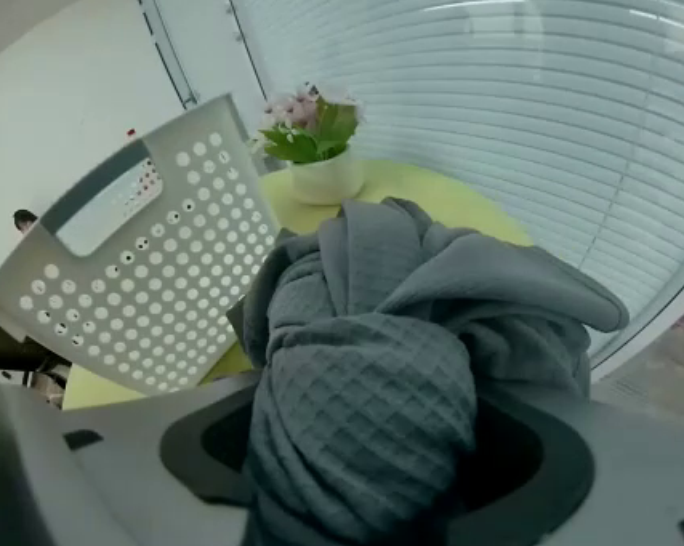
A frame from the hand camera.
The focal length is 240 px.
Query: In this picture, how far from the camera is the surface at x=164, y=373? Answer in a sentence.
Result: I'd say 20.5 cm.
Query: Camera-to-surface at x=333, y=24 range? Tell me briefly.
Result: Estimated at 34.5 cm.
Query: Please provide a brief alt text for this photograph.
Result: A gripper holds a bunched grey textile near a perforated basket and a potted plant with pink flowers.
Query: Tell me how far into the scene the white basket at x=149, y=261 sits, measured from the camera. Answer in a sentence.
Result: Its depth is about 16.6 cm.
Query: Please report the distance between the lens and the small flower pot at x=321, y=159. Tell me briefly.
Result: About 36.1 cm.
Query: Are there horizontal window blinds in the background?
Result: Yes, horizontal blinds are visible in the background.
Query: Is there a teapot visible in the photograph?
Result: No, there is no teapot visible in the photograph.
